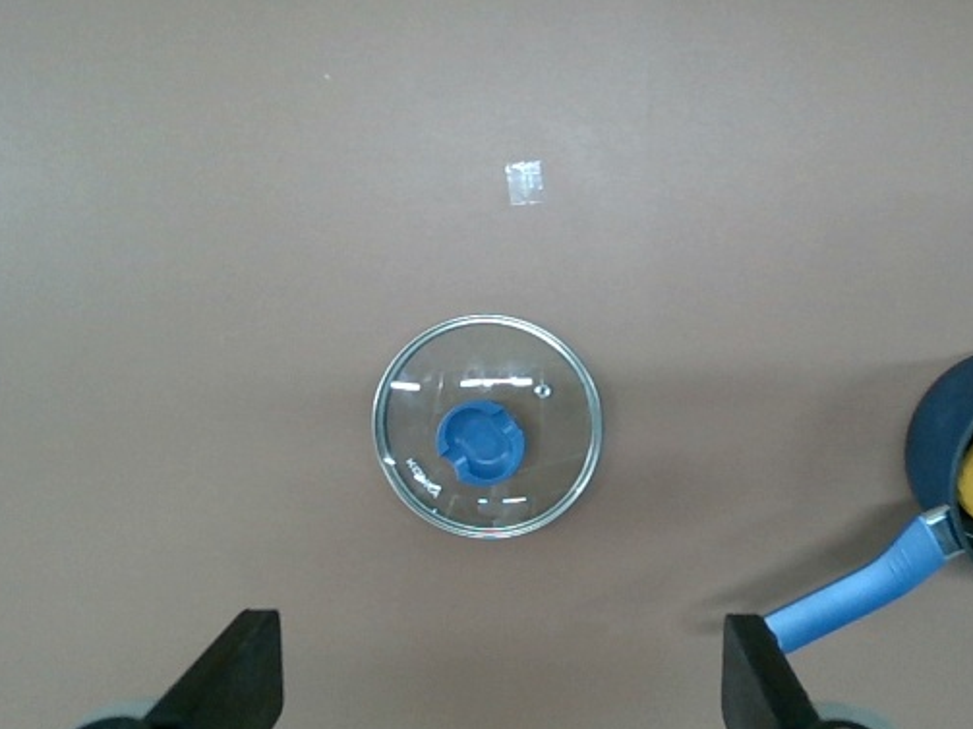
Question: How wide is the blue knob where the fingers would close on it?
a. 5.2 centimetres
b. 10.0 centimetres
Answer: a. 5.2 centimetres

Question: Depth to the blue knob, please.
a. 82.5 centimetres
b. 51.5 centimetres
Answer: b. 51.5 centimetres

Question: Tell me the distance between the camera and the handle.
a. 102.6 centimetres
b. 214.2 centimetres
c. 49.2 centimetres
d. 447.1 centimetres
Answer: c. 49.2 centimetres

